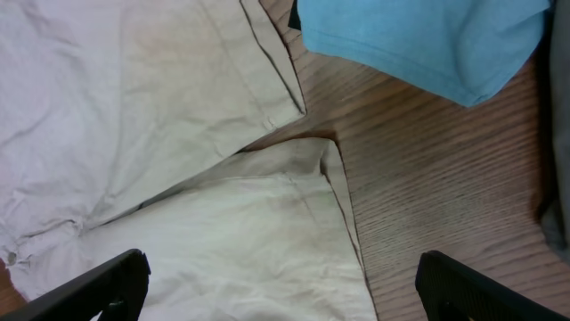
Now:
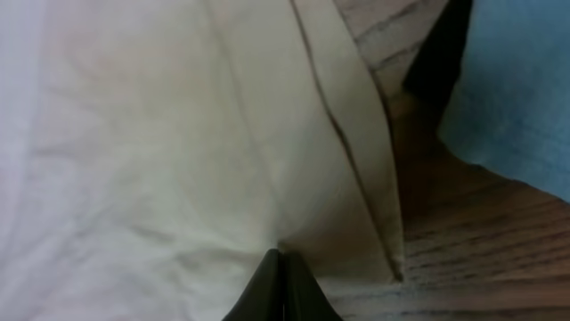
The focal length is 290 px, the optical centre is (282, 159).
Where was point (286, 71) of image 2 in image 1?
[241, 29]
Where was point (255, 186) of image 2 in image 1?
[238, 86]
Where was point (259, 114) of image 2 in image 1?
[233, 51]
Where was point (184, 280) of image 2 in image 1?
[214, 142]
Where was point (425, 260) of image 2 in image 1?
[314, 101]
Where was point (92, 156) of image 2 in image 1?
[154, 91]
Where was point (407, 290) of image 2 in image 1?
[311, 117]
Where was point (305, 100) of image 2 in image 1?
[252, 40]
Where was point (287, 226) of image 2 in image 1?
[255, 101]
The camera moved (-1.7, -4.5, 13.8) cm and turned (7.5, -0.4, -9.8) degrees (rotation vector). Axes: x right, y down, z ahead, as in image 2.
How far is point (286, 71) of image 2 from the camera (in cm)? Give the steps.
Same point in image 1: (241, 29)
Lens distortion: small
With the camera's turn undone = (241, 29) rotated by (-7.5, 0.4, 9.8) degrees = (263, 68)
Disparity in x = 263 - 286 = -23 px
Pixels from centre = 263 - 282 = -19 px
Depth = (focal length * move right - pixels from centre * move ahead) / disparity = (290 * (-1.7) - (-19) * 13.8) / (-23) = (-493 - (-262.2)) / (-23) = -230.8 / (-23) = 10.0 cm
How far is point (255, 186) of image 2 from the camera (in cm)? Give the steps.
Same point in image 1: (238, 86)
Lens distortion: small
With the camera's turn undone = (238, 86) rotated by (-7.5, 0.4, 9.8) degrees = (251, 119)
Disparity in y = 119 - 186 = -67 px
Pixels from centre = 119 - 159 = -40 px
Depth = (focal length * move down - pixels from centre * move ahead) / disparity = (290 * (-4.5) - (-40) * 13.8) / (-67) = (-1305 - (-552)) / (-67) = -753 / (-67) = 11.2 cm
